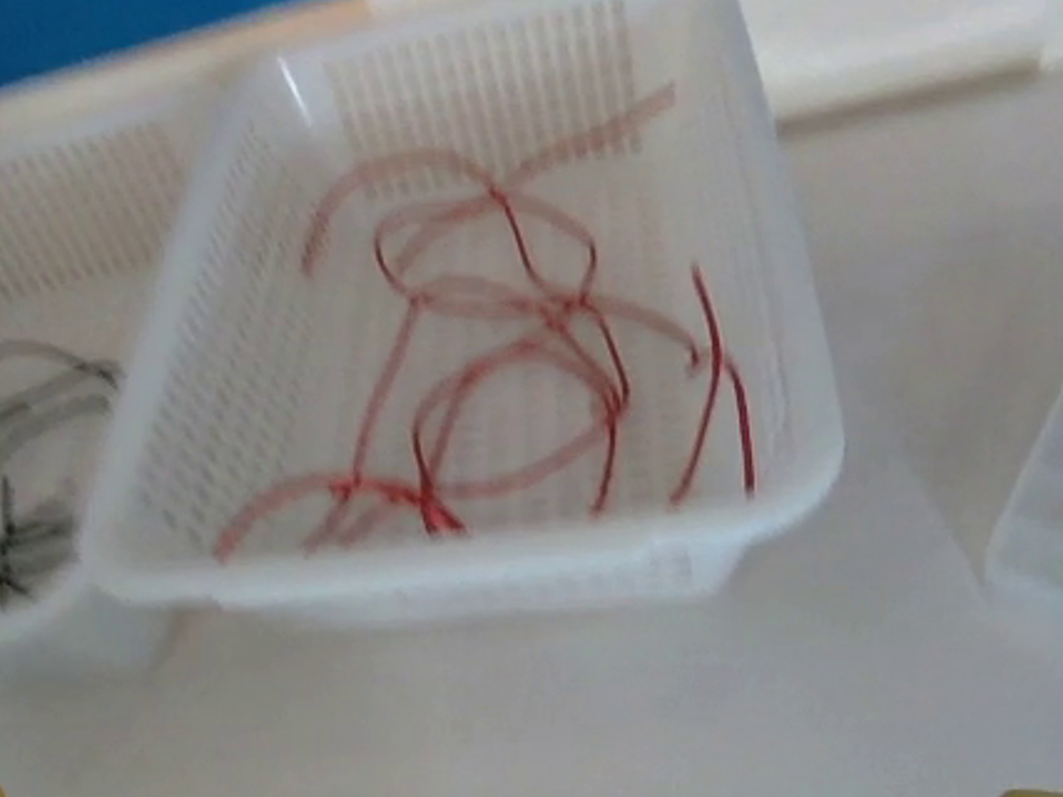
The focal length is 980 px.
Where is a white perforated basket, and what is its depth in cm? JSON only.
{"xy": [260, 359], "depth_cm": 45.4}
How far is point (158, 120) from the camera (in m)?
0.55
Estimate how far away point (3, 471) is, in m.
0.54
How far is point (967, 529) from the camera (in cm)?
37.6
